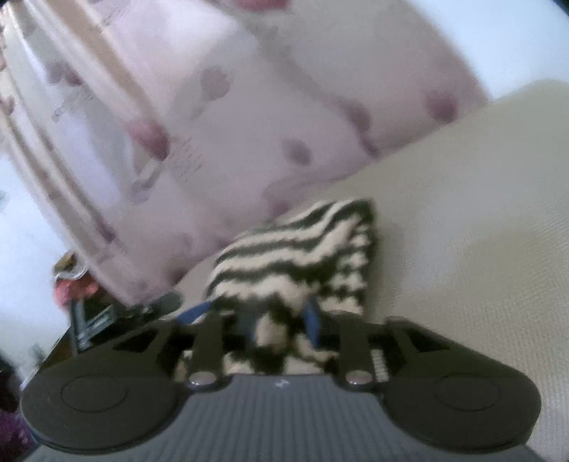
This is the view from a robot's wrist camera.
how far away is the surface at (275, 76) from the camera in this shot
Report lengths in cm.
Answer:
43.4 centimeters
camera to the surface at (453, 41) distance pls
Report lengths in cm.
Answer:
27.2 centimeters
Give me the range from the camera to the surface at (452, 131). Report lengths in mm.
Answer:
319 millimeters
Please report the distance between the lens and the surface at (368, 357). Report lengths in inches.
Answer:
2.6 inches
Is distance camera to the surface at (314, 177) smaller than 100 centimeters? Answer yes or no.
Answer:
yes
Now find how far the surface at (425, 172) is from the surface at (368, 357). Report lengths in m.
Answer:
0.292 meters
